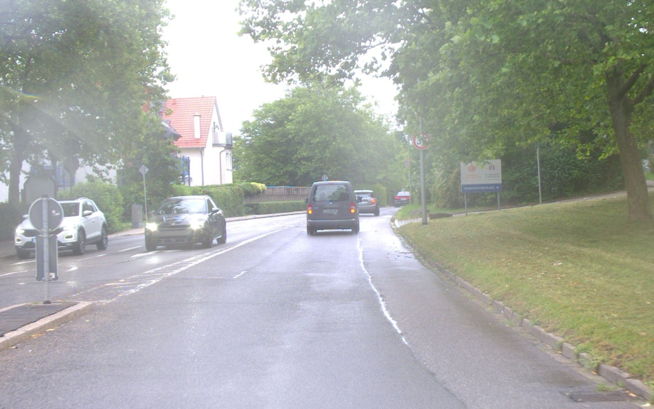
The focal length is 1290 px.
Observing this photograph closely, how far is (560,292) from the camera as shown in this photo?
15.8 m

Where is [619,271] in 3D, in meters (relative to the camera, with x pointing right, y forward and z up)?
(4.15, 18.33, -0.95)

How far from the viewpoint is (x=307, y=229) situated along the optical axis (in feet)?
142

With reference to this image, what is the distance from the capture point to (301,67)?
28280mm

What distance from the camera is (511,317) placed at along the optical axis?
15.4 meters

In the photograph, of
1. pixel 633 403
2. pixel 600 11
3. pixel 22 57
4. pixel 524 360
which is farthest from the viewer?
pixel 22 57

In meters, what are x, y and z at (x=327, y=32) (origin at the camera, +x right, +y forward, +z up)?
(0.01, 25.62, 3.40)

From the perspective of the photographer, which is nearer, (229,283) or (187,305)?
(187,305)

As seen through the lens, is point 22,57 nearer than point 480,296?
No

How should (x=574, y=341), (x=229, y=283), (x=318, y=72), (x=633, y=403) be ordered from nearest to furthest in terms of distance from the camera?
(x=633, y=403) < (x=574, y=341) < (x=229, y=283) < (x=318, y=72)

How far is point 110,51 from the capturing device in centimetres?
4217

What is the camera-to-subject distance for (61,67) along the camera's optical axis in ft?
147

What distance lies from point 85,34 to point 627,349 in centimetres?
3285

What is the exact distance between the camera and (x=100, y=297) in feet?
59.7

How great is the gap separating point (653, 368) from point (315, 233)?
110 ft

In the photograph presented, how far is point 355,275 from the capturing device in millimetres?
23113

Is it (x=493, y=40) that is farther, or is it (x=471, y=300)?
(x=493, y=40)

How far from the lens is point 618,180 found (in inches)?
2274

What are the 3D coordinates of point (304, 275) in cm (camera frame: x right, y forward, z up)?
(-39, 2304, -127)

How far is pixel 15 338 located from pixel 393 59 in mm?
17902

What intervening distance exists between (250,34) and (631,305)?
16.7m

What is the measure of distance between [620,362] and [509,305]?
570cm

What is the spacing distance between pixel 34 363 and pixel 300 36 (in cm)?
1690
